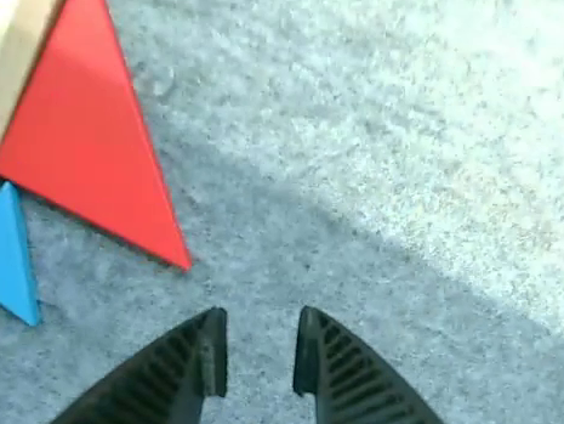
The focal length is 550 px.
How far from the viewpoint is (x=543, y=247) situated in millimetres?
206

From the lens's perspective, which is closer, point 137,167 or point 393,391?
point 393,391

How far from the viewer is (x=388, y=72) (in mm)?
184

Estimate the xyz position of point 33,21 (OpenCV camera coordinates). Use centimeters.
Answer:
(-7.2, -5.5, 15.7)

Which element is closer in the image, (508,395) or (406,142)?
(406,142)

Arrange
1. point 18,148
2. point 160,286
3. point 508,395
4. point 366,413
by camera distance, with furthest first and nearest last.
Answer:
point 508,395, point 160,286, point 18,148, point 366,413

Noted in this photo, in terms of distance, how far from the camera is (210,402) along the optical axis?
0.200m

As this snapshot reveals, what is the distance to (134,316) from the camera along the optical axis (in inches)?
7.43

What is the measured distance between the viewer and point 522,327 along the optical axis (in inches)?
8.29

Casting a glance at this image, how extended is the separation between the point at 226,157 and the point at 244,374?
0.262ft

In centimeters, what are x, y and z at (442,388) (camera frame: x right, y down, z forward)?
(6.1, 6.8, 21.2)

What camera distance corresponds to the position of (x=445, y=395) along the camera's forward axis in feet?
0.697

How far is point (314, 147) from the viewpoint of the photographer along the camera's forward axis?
0.186 meters

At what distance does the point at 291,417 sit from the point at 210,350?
108 millimetres

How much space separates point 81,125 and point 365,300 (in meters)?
0.114

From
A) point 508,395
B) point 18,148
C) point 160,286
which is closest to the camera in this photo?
point 18,148

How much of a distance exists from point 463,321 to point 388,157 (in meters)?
0.069

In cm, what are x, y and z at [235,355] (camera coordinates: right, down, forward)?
(-1.7, 5.2, 19.7)

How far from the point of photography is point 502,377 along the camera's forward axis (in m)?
0.214

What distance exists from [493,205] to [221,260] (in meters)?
0.099

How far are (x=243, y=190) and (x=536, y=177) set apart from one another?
105mm

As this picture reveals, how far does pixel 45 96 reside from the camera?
0.162m

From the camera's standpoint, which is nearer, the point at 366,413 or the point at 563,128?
the point at 366,413
